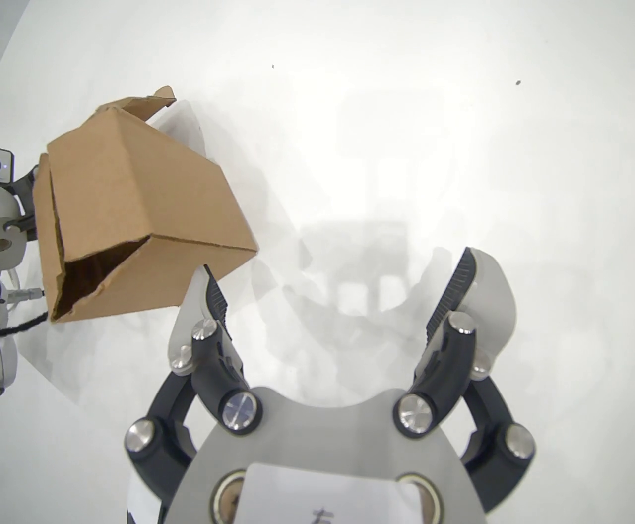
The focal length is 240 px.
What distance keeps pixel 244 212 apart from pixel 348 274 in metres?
0.089

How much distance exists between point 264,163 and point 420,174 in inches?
4.24

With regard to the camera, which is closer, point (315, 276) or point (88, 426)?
point (315, 276)

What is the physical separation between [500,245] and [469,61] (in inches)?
4.73

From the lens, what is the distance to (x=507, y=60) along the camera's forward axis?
140 millimetres

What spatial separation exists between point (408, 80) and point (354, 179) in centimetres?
7.5

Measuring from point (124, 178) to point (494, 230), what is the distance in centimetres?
18.7

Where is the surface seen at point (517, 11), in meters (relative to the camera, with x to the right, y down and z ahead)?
(0.128, -0.161, 0.140)

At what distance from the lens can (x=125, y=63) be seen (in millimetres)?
225

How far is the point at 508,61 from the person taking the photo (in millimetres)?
140

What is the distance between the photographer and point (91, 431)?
19.6 cm

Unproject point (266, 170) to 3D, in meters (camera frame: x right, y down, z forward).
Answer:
(-0.041, -0.061, 0.173)

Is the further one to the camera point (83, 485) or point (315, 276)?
point (83, 485)

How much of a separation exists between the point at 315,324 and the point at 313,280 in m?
0.028

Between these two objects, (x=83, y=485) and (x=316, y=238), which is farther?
(x=83, y=485)

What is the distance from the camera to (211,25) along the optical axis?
202 mm

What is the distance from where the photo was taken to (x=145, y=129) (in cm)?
12.0

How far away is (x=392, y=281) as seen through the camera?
146 mm

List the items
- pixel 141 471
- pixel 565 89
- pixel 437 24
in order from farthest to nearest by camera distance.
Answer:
1. pixel 437 24
2. pixel 565 89
3. pixel 141 471

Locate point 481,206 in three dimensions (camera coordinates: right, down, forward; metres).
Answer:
(0.092, -0.028, 0.137)

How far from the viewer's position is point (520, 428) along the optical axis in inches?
2.46

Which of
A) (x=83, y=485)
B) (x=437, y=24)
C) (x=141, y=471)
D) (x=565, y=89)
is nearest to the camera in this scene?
(x=141, y=471)

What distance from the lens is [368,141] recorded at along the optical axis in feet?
0.514
